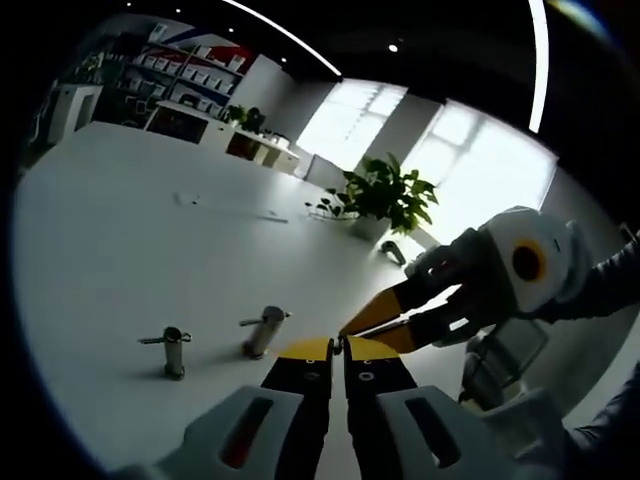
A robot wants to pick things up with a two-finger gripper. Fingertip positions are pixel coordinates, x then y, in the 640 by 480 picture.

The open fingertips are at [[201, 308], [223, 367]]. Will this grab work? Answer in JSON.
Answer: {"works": false, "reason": "misses"}

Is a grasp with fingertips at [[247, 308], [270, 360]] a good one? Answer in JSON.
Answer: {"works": true}

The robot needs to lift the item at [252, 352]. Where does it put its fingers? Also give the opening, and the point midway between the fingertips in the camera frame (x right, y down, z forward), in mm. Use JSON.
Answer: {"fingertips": [[235, 314], [287, 357]], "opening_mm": 64, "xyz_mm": [-69, 85, 177]}

